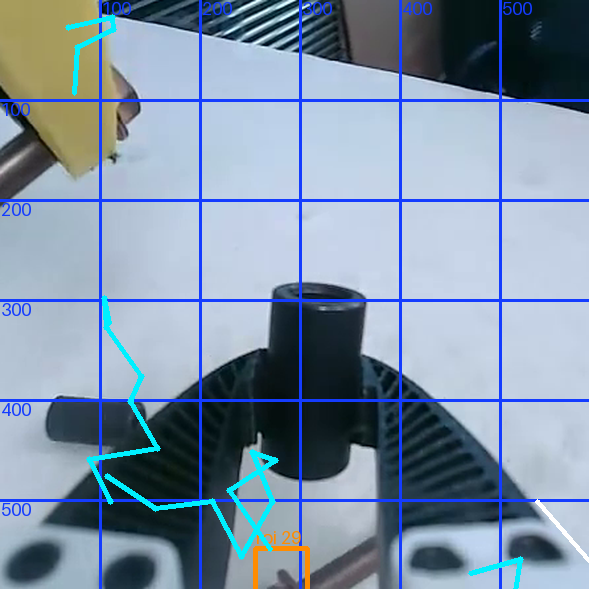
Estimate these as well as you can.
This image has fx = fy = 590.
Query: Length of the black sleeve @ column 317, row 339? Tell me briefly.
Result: It comes to about 42 mm.
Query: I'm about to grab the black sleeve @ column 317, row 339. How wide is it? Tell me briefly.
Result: Approximately 21 mm.
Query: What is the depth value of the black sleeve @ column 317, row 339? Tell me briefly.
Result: The depth is 119 mm.
